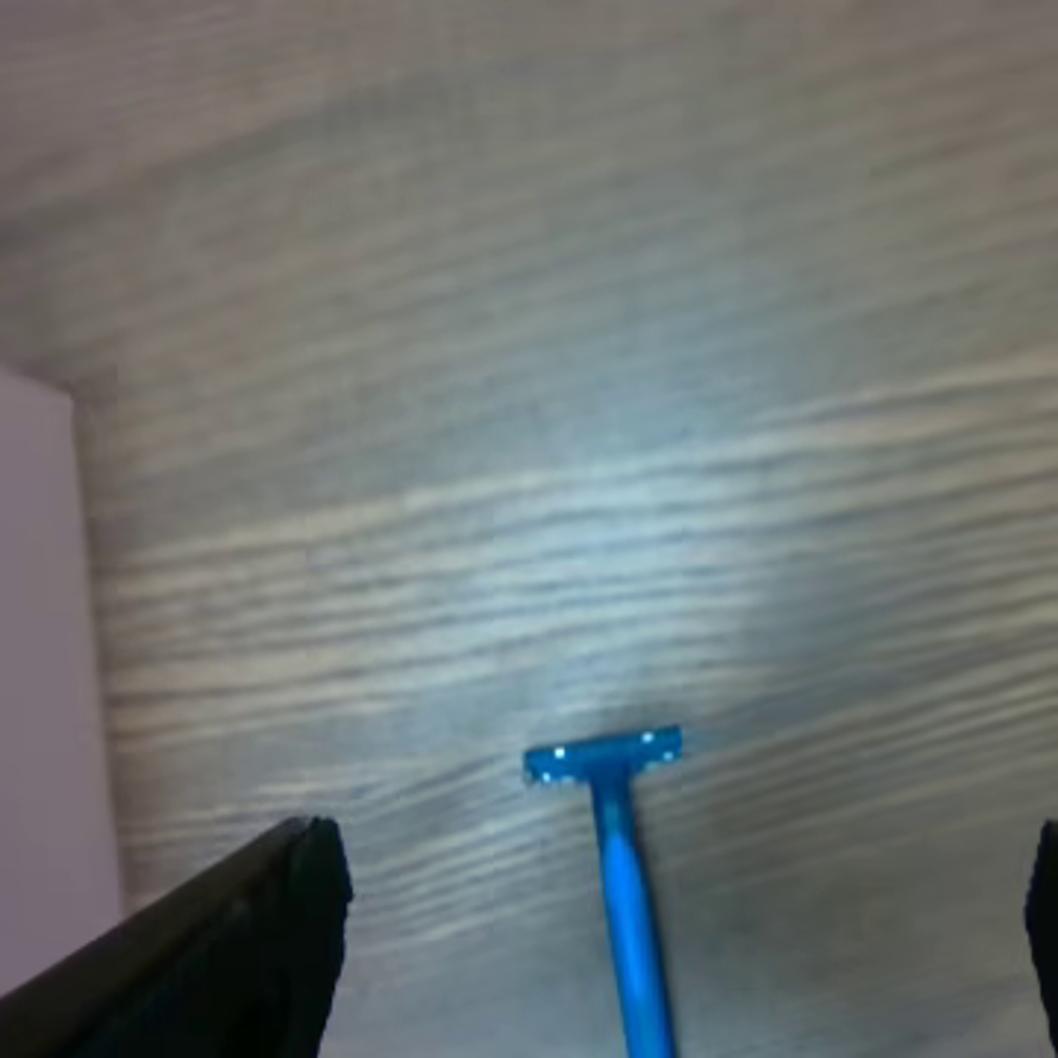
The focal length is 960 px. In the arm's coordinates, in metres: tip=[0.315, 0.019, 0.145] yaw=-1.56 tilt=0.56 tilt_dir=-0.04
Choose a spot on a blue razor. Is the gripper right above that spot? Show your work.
Blue razor: pixel (601, 762)
Where the gripper would land: (659, 736)
Offset right in the image: about -0.015 m
Offset up in the image: about -0.006 m
Image right, in the arm's axes = (cos(yaw), sin(yaw)) = (cos(-1.56), sin(-1.56)) = (0.011, -1.000)
Image up, in the arm's axes = (-sin(yaw), cos(yaw)) = (1.000, 0.011)
Move = offset right * image right + offset up * image up = -0.015 * (0.011, -1.000) + (-0.006) * (1.000, 0.011) = (-0.006, 0.015) m
Target = tip + move = (0.315, 0.019) + (-0.006, 0.015) = (0.309, 0.034) m
Distance to move = sqrt((-0.006)^2 + 0.015^2) = 0.016 m
Lined up (within 0.02 m)? 0.016 < 0.02, so yes
